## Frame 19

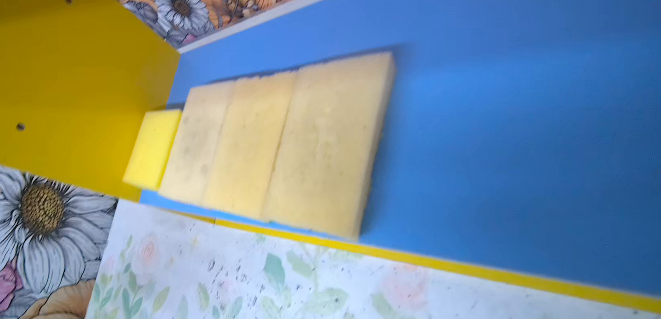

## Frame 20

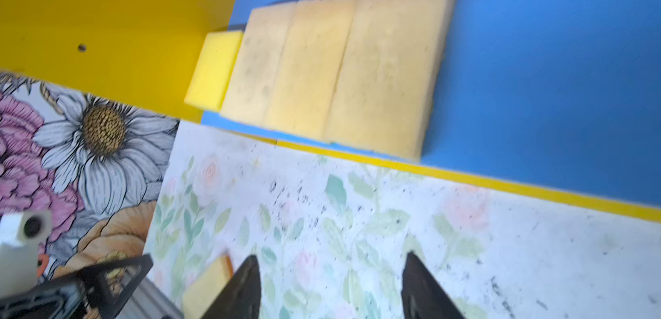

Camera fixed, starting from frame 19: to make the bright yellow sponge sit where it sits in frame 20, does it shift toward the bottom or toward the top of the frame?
Toward the top
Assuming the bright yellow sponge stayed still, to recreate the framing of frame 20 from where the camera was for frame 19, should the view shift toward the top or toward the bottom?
Toward the bottom
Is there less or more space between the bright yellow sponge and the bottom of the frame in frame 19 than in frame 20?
Less
